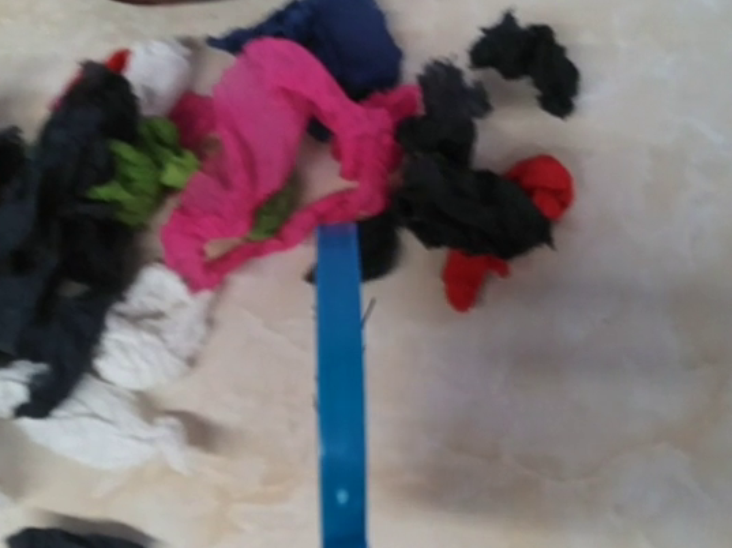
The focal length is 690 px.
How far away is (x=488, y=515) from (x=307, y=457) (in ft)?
0.21

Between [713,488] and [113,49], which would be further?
[113,49]

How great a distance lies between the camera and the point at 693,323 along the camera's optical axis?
0.23 meters

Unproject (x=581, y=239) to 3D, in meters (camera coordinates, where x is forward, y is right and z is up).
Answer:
(0.245, 0.078, 0.012)

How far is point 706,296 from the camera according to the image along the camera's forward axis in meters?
0.23

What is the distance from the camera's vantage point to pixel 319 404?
14.4 cm

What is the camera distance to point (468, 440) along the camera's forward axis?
0.23 meters

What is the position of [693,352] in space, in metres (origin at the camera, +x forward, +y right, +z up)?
(0.227, 0.112, -0.027)

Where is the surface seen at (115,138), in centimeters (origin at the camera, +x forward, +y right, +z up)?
(24.2, -9.2, 5.0)

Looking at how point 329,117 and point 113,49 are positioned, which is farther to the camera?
point 113,49

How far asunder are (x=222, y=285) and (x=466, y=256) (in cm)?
9.4

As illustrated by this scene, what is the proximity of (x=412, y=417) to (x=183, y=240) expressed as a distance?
10.0 centimetres

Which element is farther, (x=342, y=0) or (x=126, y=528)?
(x=342, y=0)

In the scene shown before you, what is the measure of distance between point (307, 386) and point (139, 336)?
0.07 metres

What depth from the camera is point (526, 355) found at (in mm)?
237

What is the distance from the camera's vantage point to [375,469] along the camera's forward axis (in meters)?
0.23

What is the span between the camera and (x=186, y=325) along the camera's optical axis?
252 mm

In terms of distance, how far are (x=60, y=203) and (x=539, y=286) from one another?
0.564 ft

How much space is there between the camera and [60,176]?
231mm

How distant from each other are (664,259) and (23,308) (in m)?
0.23

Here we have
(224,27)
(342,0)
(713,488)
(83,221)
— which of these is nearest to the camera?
(713,488)

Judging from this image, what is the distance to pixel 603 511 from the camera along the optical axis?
0.22m

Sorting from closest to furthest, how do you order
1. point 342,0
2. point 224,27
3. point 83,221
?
point 83,221 → point 342,0 → point 224,27
